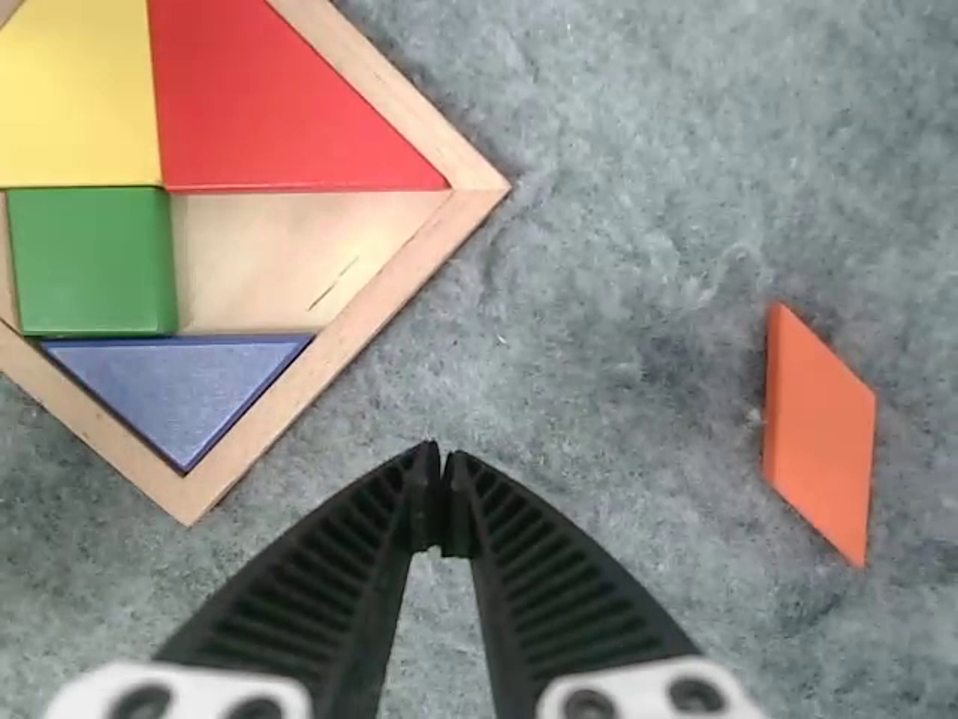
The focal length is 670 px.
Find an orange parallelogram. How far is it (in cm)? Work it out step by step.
Position in the image: (818, 432)
Edges: (764, 432), (875, 437)
Size in pixels = √((875 − 764)² + (437 − 432)²) = 111 px
Actual size ≈ 2.7 cm
Depth = focal length × actual size / size in pixels = 670 × 2.7 / 111 = 16.3 cm
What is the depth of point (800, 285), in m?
0.176
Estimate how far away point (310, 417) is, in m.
0.180
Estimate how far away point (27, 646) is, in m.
0.188
